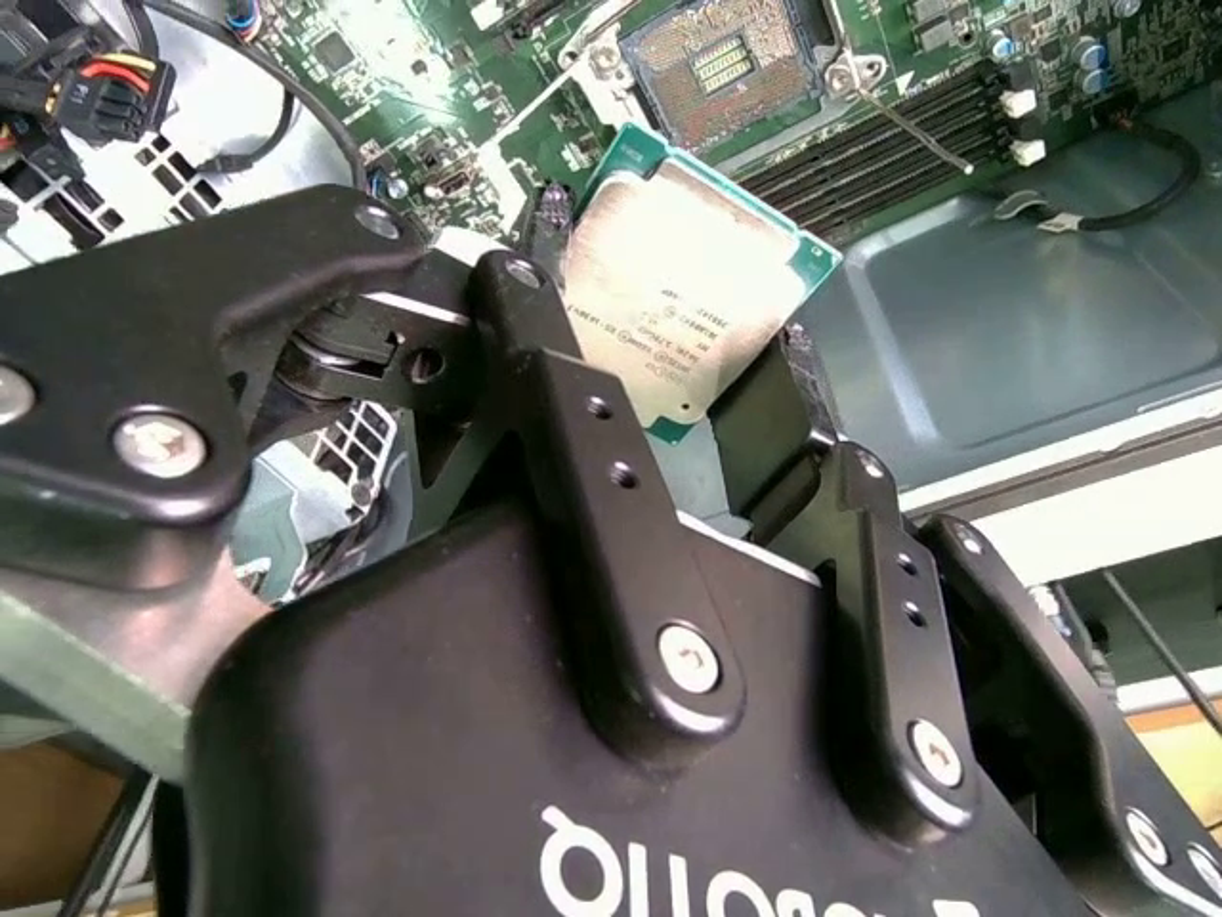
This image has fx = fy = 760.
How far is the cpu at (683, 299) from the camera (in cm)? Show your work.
Real size ≈ 4.5 cm
Edges: (573, 227), (760, 350)
Size in pixels = √((760 − 573)² + (350 − 227)²) = 224 px
Depth = focal length × real size / size in pixels = 760 × 4.5 / 224 = 15.3 cm
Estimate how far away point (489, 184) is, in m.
0.30
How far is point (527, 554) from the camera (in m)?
0.08
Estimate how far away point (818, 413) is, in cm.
13.8
